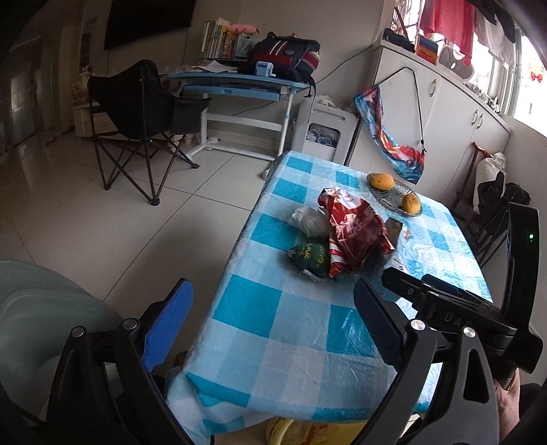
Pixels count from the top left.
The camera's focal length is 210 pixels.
<question>Is it point (348, 110) or point (356, 321) that's closer to the camera?</question>
<answer>Point (356, 321).</answer>
<question>Which is further into the scene, point (324, 352) or point (284, 384)?</question>
<answer>Point (324, 352).</answer>
<question>quick q: point (301, 319) farther from cam than point (292, 201)? True or false?</question>
<answer>False.</answer>
<question>Please verify whether the lens is less than 10 cm from point (368, 355). True or false?</question>
<answer>False.</answer>
<question>What distance separates point (368, 355) from point (324, 352)?</question>
<answer>4.8 cm.</answer>
